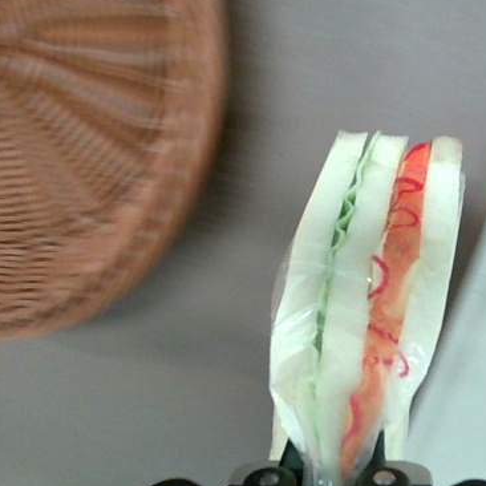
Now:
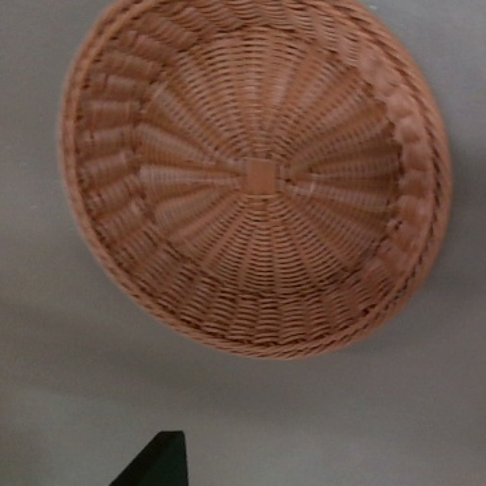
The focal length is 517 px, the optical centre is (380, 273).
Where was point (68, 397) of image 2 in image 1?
out of view
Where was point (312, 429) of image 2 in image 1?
[45, 466]
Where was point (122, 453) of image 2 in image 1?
out of view
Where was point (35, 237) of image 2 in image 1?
out of view
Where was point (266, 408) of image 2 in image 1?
out of view
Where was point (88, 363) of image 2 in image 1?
out of view
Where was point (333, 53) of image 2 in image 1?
out of view
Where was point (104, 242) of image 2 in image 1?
out of view
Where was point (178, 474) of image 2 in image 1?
on the gripper
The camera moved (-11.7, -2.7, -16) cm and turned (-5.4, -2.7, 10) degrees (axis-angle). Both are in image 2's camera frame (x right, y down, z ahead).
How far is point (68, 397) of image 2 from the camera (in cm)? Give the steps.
Match in image 1: out of view, so can't triangulate
Estimated depth: about 54.1 cm
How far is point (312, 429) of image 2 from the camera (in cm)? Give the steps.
Match in image 1: (45, 466)
Lens distortion: small
With the camera's turn undone = (45, 466) rotated by (5.4, 2.7, -10) degrees = (121, 457)
Parallax in x = 121 - 312 = -191 px
Pixels from centre = 121 - 380 = -259 px
Depth = (focal length * move right - pixels from centre * move ahead) / parallax = (517 * (-11.7) - (-259) * (-16)) / (-191) = (-6048.9 - 4144) / (-191) = -10192.9 / (-191) = 53.4 cm
